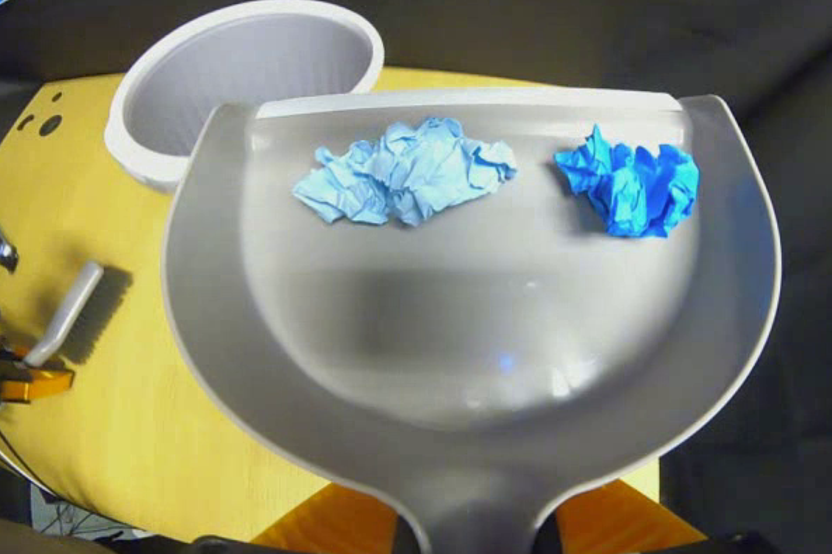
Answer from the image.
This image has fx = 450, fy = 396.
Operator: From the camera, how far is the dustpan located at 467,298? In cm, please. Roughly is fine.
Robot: about 15 cm
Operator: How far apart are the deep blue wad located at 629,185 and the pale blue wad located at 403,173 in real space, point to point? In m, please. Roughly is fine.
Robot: about 0.08 m
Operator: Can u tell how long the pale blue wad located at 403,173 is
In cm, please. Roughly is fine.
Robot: about 8 cm
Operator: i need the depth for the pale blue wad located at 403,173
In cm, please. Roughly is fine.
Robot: about 16 cm
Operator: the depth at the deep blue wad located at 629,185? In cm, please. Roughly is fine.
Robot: about 15 cm
